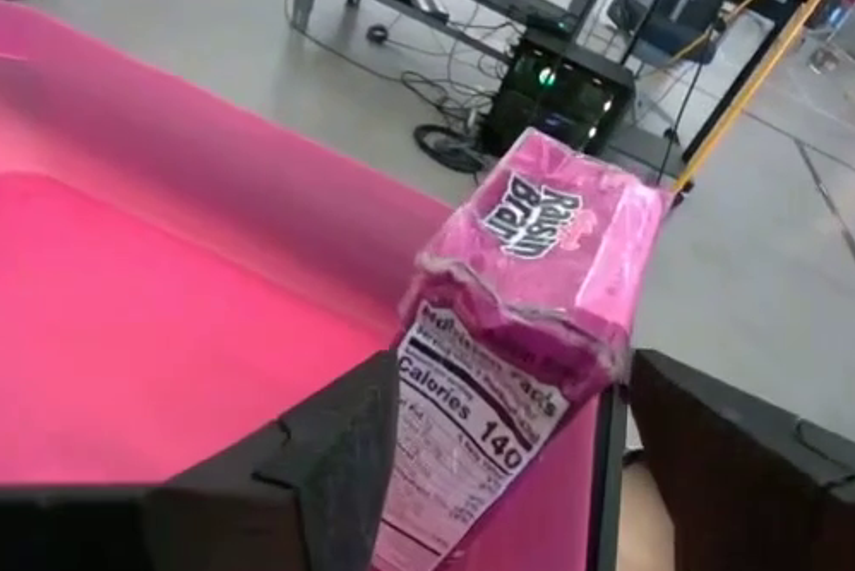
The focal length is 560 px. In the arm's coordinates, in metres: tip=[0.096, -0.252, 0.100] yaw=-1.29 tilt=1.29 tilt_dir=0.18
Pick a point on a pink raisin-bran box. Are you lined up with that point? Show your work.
Pink raisin-bran box: at (520, 336)
Where the gripper would land if lowered vertically: (514, 371)
Offset right in the image ≈ -0.003 m
Offset up in the image ≈ 0.000 m
Image right, in the arm's axes = (cos(yaw), sin(yaw)) = (cos(-1.29), sin(-1.29)) = (0.277, -0.961)
Image up, in the arm's axes = (-sin(yaw), cos(yaw)) = (0.961, 0.277)
Move = offset right * image right + offset up * image up = -0.003 * (0.277, -0.961) + 0.000 * (0.961, 0.277) = (-0.001, 0.003) m
Target = tip + move = (0.096, -0.252) + (-0.001, 0.003) = (0.095, -0.249) m
Length of the move = sqrt((-0.001)^2 + 0.003^2) = 0.003 m
Lined up (within 0.02 m)? 0.003 < 0.02, so yes
